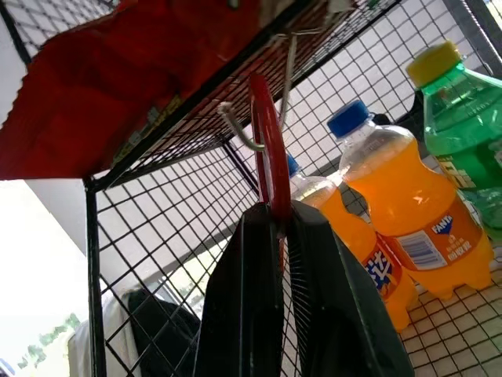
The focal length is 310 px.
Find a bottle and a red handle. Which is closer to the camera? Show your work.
Bottle: at (441, 247), depth ≈ 20.4 cm
Red handle: at (279, 196), depth ≈ 8.7 cm
Comparison: 8.7 < 20.4
Closer to the camera: red handle
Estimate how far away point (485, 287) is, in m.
0.213
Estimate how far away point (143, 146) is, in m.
0.122
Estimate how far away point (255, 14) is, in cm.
8.8
